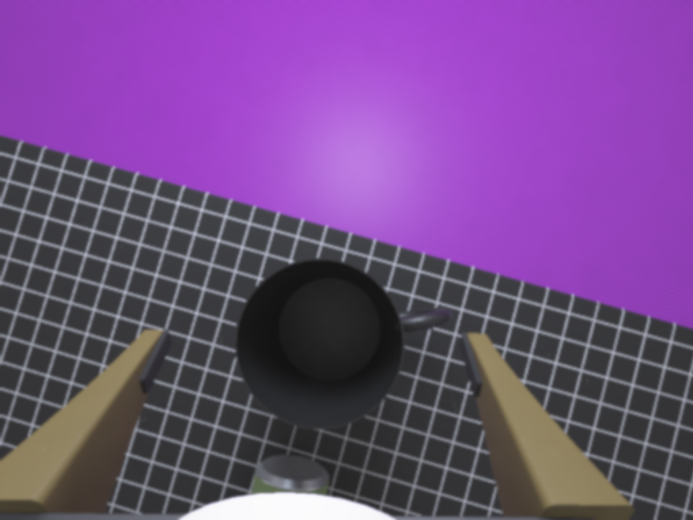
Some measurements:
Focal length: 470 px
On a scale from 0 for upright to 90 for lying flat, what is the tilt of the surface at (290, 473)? 1 deg
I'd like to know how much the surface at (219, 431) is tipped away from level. 0 deg
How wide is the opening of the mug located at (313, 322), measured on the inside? 0.097 meters
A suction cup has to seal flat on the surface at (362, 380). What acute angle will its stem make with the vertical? 83 deg
